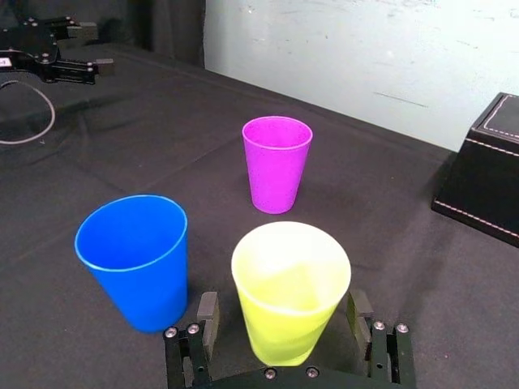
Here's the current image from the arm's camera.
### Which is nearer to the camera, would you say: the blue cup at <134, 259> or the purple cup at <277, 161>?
the blue cup

